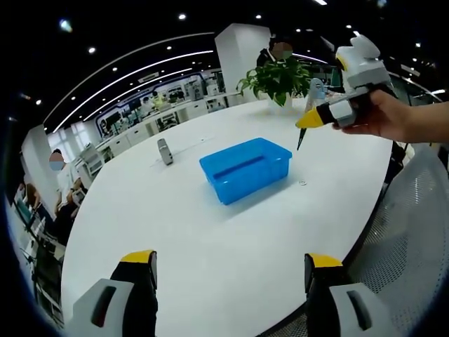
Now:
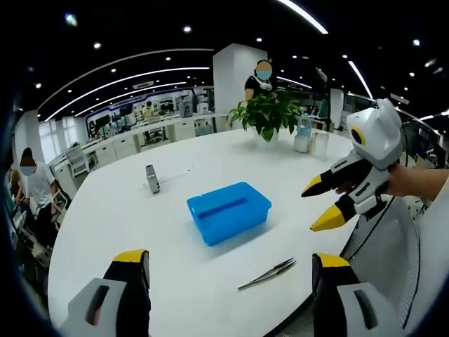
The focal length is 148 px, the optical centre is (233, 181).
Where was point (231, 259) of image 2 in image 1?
[251, 217]
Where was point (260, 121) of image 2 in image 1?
[271, 86]
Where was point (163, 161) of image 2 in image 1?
[176, 136]
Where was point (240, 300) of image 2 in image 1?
[263, 264]
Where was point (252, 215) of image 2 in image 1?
[271, 165]
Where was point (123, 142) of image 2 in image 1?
[137, 133]
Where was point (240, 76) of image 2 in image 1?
[247, 55]
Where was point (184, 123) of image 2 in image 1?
[196, 105]
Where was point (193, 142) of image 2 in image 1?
[206, 117]
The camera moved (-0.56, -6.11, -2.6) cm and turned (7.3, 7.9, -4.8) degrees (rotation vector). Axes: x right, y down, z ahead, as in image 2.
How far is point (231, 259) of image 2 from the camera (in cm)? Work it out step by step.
In image 1: (251, 217)
Lens distortion: too large to triangulate
Estimated depth ≈ 26.3 cm
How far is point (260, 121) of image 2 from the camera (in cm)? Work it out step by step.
In image 1: (271, 86)
Lens distortion: too large to triangulate
Estimated depth ≈ 68.7 cm
